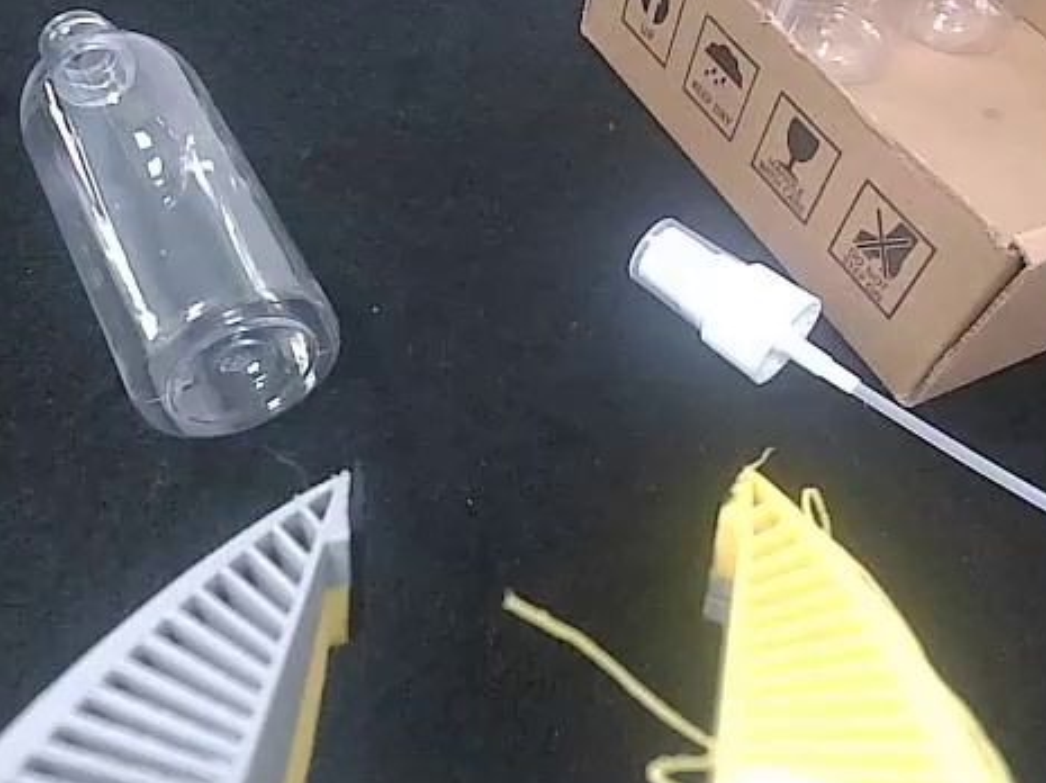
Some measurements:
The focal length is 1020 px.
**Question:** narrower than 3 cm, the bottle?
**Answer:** No.

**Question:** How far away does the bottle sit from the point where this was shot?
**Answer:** 20.1 cm.

